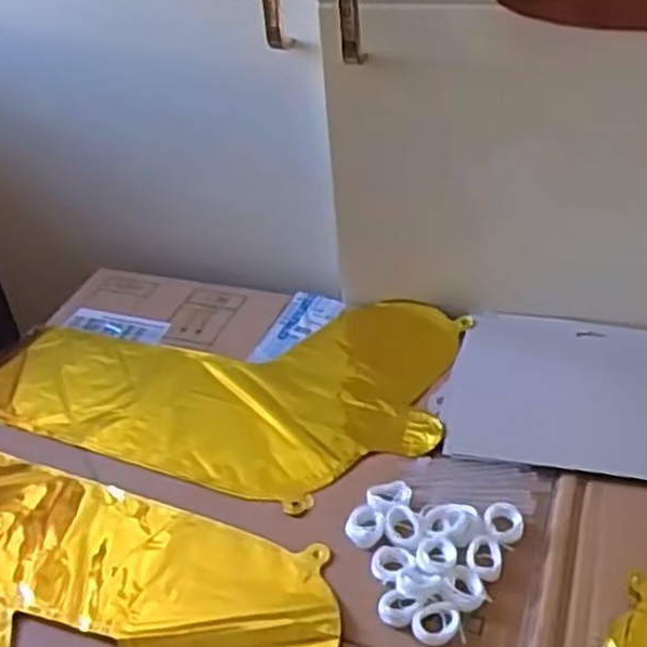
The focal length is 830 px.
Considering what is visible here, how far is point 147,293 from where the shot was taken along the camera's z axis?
826 mm

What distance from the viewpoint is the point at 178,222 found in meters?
1.36

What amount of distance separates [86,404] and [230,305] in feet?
0.55

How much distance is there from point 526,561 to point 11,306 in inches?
32.09

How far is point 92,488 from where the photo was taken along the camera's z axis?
1.977 feet

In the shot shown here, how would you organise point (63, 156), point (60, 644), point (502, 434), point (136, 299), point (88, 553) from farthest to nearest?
1. point (63, 156)
2. point (136, 299)
3. point (502, 434)
4. point (88, 553)
5. point (60, 644)

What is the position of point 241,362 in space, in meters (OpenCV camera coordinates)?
(-0.070, 0.033, 0.704)

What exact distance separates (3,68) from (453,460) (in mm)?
786

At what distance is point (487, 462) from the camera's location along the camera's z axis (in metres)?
0.59

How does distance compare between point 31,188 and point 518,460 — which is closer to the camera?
point 518,460

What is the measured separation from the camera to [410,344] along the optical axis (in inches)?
27.83

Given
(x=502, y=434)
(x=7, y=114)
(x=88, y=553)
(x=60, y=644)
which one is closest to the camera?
(x=60, y=644)

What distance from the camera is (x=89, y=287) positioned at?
830 mm

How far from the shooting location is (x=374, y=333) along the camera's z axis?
2.390 feet

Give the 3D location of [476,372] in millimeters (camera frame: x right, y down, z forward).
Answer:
(123, 39, 673)

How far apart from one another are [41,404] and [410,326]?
32.0 cm

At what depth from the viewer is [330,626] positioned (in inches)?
19.36

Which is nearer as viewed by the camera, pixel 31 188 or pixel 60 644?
pixel 60 644

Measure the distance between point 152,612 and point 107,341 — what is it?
11.66 inches

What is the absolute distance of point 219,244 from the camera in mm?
1421

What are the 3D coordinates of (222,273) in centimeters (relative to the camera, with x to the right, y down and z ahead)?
(-17.6, -8.7, 145.3)

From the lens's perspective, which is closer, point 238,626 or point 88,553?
point 238,626

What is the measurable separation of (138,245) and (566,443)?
89.0 centimetres
